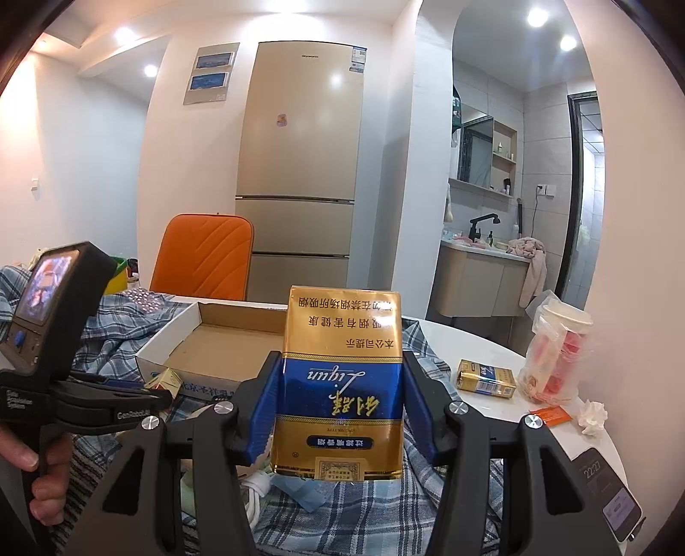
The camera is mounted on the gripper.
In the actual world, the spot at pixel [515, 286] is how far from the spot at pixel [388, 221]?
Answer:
In the real scene, the spot at pixel [515, 286] and the spot at pixel [388, 221] are separated by 37.1in, point to point.
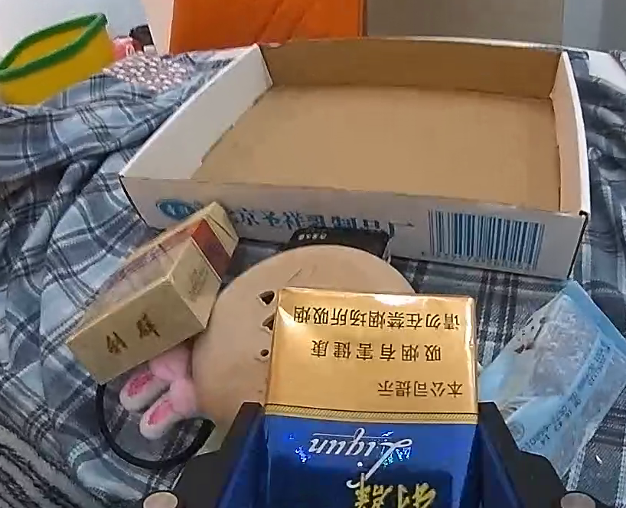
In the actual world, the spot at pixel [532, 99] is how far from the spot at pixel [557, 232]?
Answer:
In the real scene, the spot at pixel [532, 99] and the spot at pixel [557, 232] are separated by 7.0in, point to point.
